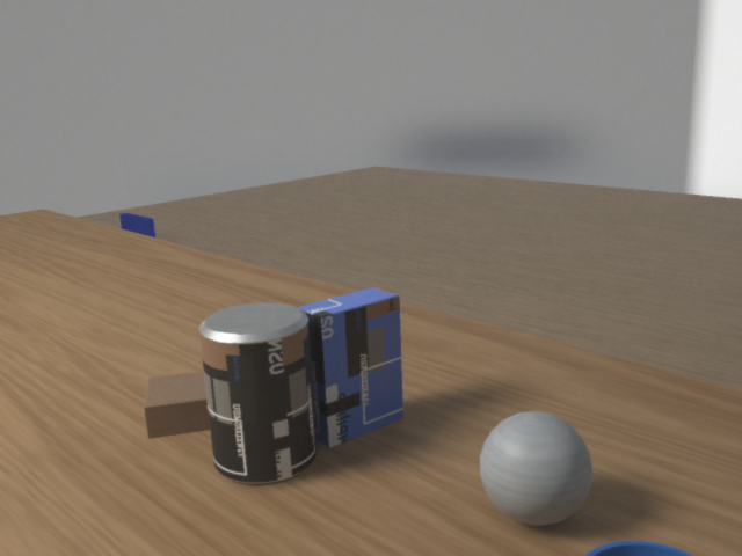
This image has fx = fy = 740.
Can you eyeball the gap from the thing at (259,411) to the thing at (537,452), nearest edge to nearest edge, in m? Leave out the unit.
0.123
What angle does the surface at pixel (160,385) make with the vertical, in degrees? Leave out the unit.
90
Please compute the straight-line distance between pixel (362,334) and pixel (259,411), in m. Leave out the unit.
0.102
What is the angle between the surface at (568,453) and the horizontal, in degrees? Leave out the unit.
50
